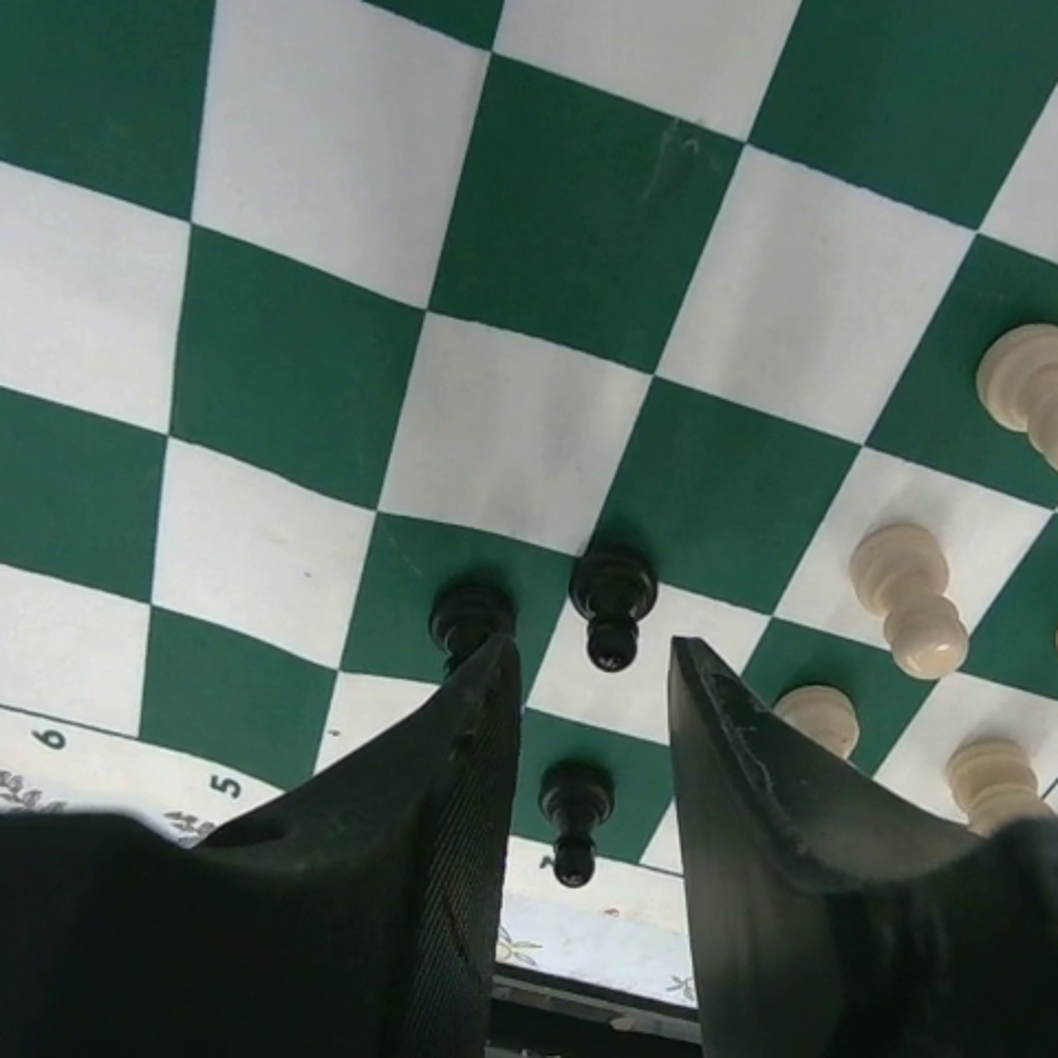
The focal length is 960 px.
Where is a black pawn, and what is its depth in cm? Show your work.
Location: (616, 583)
Edges: (588, 658), (626, 550)
Size in pixels = sqrt((626 - 588)^2 + (658 - 550)^2) = 114 px
Physical size ≈ 2.0 cm
Depth = focal length * physical size / size in pixels = 960 * 2.0 / 114 = 16.8 cm
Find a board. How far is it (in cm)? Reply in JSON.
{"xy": [225, 314], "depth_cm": 14.8}
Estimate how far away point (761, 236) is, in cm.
14.0
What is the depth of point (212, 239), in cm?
14.2
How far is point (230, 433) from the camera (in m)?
0.158
